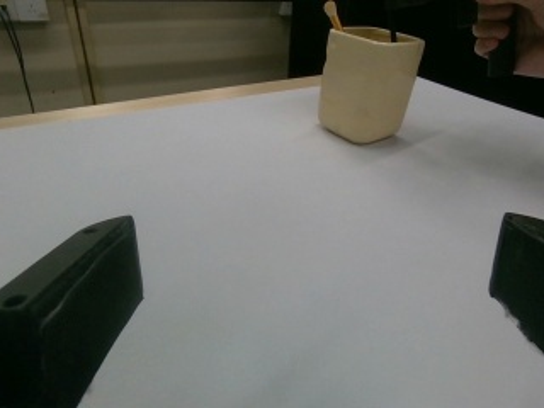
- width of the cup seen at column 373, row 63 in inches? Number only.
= 3.9
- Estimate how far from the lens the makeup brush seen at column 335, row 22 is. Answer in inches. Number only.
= 15.3
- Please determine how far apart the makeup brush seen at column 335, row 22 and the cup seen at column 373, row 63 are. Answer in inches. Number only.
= 2.7
